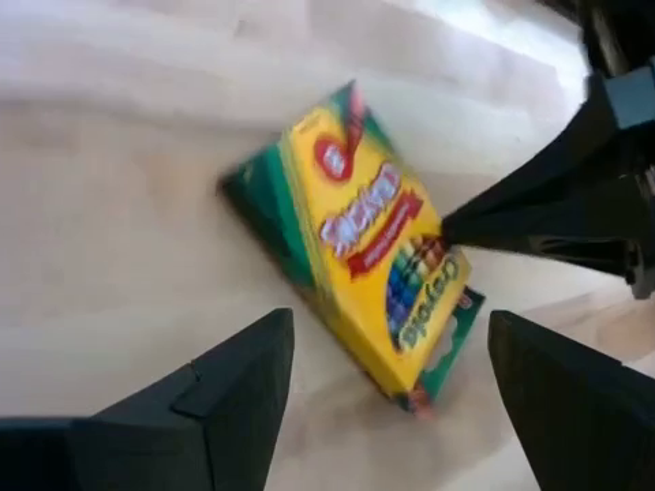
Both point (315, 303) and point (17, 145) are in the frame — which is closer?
point (17, 145)

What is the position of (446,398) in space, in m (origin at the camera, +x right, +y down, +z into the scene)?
(0.049, 0.064, 0.179)

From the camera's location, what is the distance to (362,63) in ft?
0.633

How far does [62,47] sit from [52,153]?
0.103 feet

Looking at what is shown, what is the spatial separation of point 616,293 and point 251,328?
29.3 cm

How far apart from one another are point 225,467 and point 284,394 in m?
0.031

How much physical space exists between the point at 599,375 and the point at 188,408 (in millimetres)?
63

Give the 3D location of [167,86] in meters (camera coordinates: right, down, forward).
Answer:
(-0.049, -0.049, 0.139)

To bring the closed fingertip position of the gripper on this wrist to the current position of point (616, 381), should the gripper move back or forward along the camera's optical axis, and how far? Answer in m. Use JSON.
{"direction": "back", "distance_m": 0.042}

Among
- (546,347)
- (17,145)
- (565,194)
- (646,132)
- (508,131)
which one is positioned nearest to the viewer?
(546,347)

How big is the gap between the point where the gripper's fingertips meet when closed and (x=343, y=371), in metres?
0.052

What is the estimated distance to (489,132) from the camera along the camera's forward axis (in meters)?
0.241

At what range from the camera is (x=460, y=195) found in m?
0.214

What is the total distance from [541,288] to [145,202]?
0.206 meters

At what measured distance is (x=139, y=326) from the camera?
0.393 ft

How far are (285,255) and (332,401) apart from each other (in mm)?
52

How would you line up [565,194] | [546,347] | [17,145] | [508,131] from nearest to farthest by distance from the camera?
[546,347] → [17,145] → [565,194] → [508,131]

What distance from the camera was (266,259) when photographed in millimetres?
146

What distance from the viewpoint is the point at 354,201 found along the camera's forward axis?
156 millimetres

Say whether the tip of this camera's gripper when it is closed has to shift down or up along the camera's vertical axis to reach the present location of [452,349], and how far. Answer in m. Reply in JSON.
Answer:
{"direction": "down", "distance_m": 0.022}

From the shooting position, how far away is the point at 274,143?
0.143m

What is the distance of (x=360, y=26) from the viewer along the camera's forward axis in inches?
7.79

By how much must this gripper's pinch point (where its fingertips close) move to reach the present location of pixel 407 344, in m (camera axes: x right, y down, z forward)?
(0.013, 0.015, 0.049)

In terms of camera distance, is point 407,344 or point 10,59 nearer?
point 10,59

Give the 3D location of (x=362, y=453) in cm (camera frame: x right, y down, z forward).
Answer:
(1.2, 7.2, 15.0)

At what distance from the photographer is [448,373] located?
17.2 centimetres

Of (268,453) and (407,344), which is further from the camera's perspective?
(407,344)
